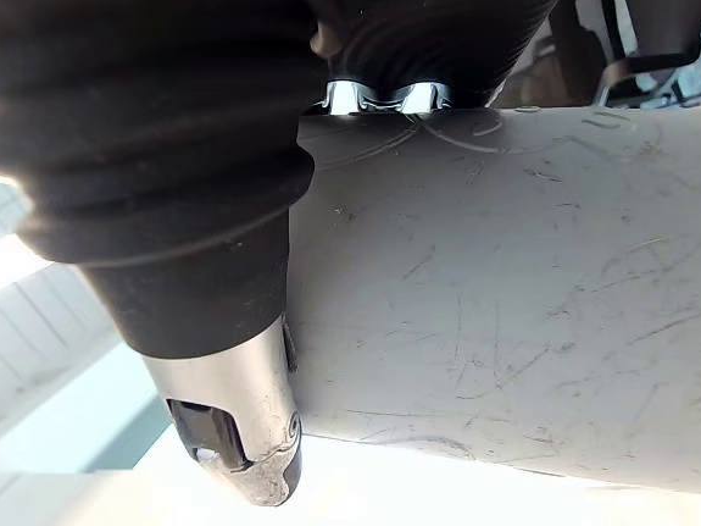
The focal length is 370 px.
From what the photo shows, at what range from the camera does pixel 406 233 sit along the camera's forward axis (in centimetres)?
7.7

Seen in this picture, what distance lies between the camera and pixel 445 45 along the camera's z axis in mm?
73

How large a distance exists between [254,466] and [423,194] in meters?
0.07

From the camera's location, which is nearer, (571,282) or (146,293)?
(146,293)

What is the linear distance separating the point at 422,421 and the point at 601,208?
58 mm

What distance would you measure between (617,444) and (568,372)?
18mm

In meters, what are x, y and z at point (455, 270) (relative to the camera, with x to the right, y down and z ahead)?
(0.022, 0.002, 0.077)

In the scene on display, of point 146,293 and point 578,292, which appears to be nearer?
point 146,293

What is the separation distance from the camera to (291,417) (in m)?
0.08

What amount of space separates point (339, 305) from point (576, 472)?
62 millimetres

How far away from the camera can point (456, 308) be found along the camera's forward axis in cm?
7.7

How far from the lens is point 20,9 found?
0.120 ft

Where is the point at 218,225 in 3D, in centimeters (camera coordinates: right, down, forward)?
(-1.8, -0.5, 5.0)

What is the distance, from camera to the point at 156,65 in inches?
1.67

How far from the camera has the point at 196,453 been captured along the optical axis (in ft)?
0.24

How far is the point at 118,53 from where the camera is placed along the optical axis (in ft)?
0.13

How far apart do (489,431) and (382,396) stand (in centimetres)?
2.4

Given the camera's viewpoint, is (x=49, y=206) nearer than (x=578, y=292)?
Yes

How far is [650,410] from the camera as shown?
7.2 centimetres

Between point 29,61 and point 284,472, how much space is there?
0.08m

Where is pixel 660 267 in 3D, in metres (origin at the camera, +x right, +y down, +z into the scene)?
(0.058, 0.001, 0.071)
